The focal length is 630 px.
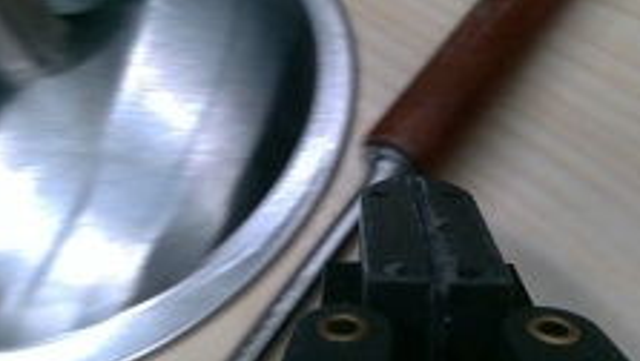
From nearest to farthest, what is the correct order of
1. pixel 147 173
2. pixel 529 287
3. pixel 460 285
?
1. pixel 460 285
2. pixel 529 287
3. pixel 147 173

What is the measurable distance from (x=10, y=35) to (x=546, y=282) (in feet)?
0.42

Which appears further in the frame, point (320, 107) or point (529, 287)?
point (320, 107)

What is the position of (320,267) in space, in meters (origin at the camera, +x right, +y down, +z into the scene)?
(0.000, 0.018, 0.132)

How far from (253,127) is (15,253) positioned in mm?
60

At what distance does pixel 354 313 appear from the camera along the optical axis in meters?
0.07

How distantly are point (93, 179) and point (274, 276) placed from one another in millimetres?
49

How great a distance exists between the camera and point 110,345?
12.9 cm

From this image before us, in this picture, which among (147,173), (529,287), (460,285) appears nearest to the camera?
(460,285)

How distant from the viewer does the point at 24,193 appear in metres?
0.15

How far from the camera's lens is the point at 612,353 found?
6.4cm

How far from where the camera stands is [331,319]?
0.234 ft

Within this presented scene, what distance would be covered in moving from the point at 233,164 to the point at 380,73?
0.04m

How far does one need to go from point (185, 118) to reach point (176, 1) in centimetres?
3.8

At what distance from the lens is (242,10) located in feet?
0.54

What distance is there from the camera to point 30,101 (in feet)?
0.51

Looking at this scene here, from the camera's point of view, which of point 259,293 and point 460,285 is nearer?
point 460,285

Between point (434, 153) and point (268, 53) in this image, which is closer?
point (434, 153)

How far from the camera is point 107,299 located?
0.13 m

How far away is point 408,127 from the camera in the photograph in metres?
0.13

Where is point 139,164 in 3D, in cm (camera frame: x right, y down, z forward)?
(-4.1, -0.4, 14.6)

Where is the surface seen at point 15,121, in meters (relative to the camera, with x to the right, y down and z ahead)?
(-0.073, -0.014, 0.154)

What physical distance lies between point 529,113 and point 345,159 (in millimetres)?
44
